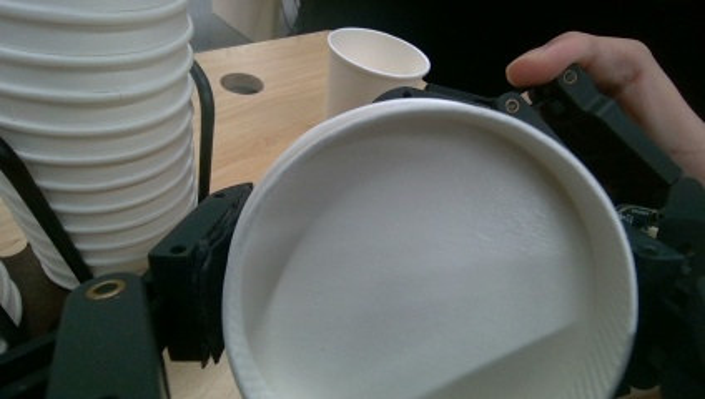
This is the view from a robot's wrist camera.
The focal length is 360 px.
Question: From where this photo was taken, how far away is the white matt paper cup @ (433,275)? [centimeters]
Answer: Roughly 8.1cm.

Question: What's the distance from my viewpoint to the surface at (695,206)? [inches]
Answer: Around 3.6in.

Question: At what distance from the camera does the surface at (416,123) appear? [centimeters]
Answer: The surface at (416,123) sits about 7.2cm away.

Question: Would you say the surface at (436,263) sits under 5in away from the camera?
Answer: yes

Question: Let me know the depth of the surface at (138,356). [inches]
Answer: Close to 2.0in.

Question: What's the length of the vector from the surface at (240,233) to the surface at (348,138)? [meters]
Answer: Just about 0.029m.

